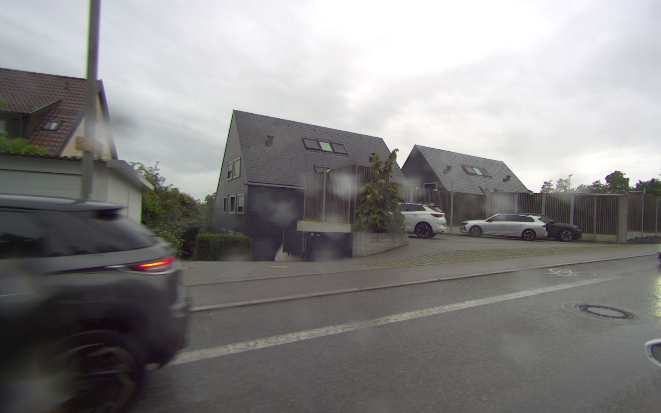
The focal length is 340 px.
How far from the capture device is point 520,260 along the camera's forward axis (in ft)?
32.8

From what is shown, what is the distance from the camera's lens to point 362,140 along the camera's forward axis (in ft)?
114

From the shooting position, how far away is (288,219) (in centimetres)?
2504

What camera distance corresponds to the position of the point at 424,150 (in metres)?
38.7

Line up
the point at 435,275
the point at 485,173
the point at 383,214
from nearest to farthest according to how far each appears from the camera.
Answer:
the point at 435,275 < the point at 383,214 < the point at 485,173

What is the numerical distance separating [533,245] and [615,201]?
13200mm

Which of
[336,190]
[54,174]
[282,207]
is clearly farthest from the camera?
[282,207]

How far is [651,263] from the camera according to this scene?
1047cm

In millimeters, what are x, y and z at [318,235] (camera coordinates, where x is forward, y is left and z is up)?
(12501, 531, -928)

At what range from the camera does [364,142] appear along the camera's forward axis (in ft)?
112

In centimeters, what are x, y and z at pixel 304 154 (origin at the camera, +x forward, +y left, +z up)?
(2862, 244, 440)

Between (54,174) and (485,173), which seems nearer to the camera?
(54,174)

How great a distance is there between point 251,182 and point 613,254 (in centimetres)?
1986

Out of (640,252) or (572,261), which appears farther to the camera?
(640,252)

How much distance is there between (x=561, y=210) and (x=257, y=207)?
20.9 meters

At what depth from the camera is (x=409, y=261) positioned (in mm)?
9085

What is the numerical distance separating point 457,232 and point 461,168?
66.5 feet

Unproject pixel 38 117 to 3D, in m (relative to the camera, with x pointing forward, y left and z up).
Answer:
(17.00, 14.80, 4.40)

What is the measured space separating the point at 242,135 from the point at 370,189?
57.5 ft

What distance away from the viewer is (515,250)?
39.1ft

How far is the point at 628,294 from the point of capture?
245 inches

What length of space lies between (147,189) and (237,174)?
38.6ft

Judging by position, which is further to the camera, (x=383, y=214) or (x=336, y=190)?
(x=336, y=190)
